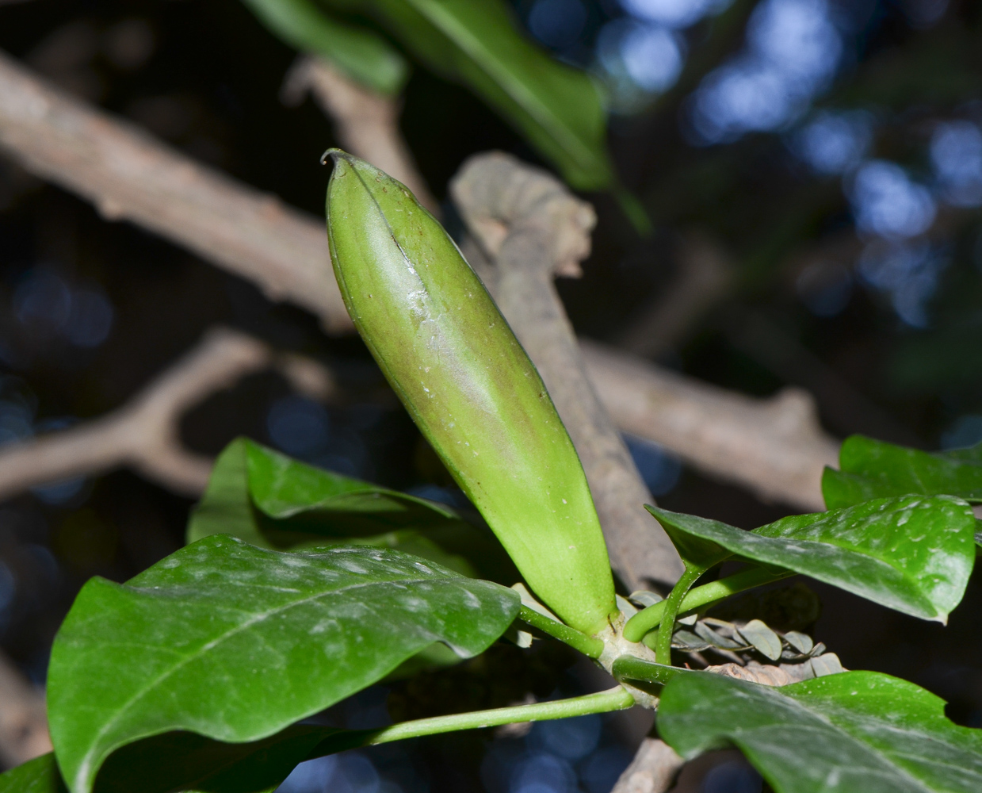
Seen from the camera, which is farther off, the green seed pod or the green leaf at (335, 512)? Ranking the green seed pod and the green leaf at (335, 512) by depth, the farther comes out as the green leaf.
In this image, which is closer: the branch at (548, 336) or the leaf petiole at (504, 715)? From the camera's viewpoint, the closer of the branch at (548, 336) and the leaf petiole at (504, 715) is the leaf petiole.
Distance of the green leaf at (335, 512) relative to the leaf petiole at (504, 715)? The straight-line distance between the leaf petiole at (504, 715) and the green leaf at (335, 512) is 5.6 cm.
